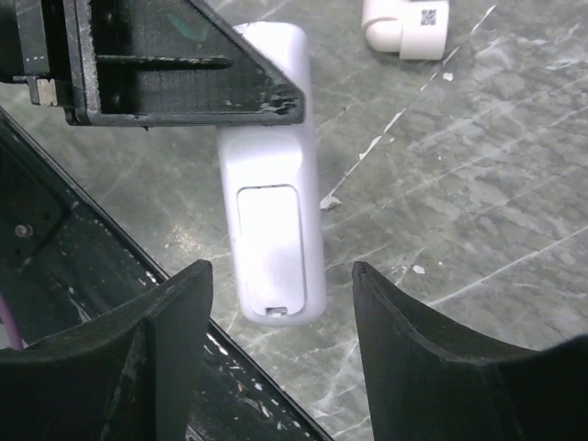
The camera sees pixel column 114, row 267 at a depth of 0.33 metres.
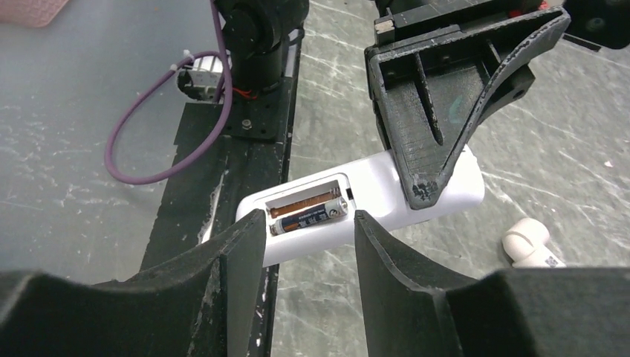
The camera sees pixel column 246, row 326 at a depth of 0.11 metres.
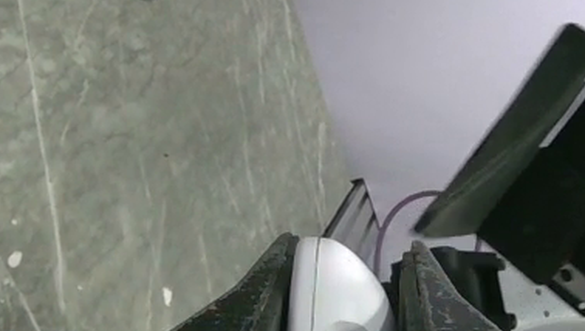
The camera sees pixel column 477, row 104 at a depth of 0.75 metres.
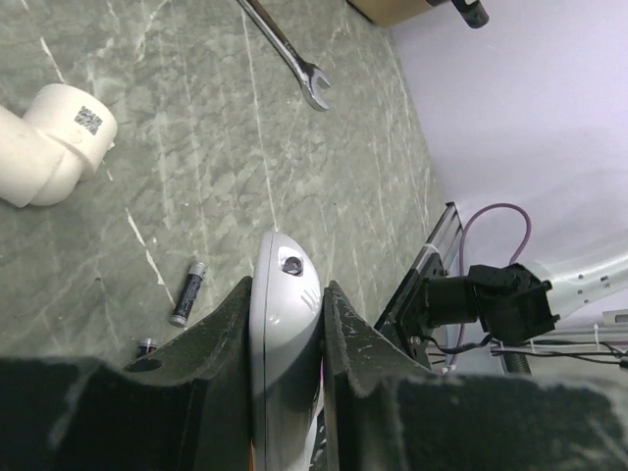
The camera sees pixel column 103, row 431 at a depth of 0.04 metres.
